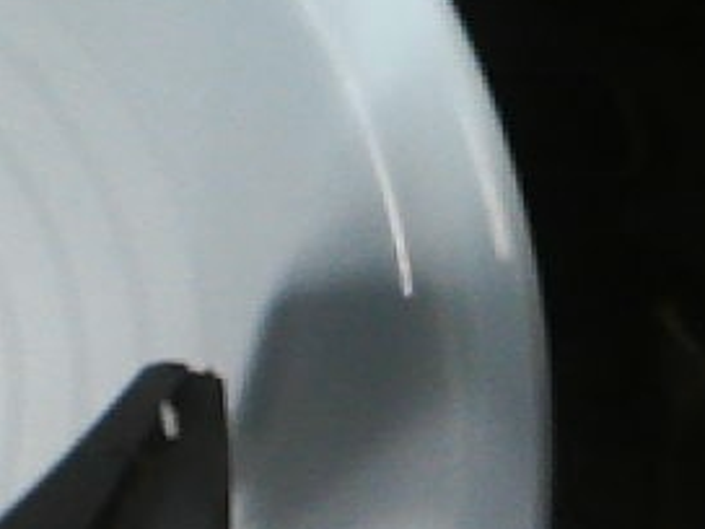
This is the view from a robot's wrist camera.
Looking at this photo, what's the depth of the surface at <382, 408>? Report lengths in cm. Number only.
12.5
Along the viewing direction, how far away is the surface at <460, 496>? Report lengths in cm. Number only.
12.3
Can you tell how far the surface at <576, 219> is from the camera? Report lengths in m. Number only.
0.136
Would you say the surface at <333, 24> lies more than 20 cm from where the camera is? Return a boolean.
False
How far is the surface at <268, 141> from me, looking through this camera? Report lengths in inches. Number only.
5.0
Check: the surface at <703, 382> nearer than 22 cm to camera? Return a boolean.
True
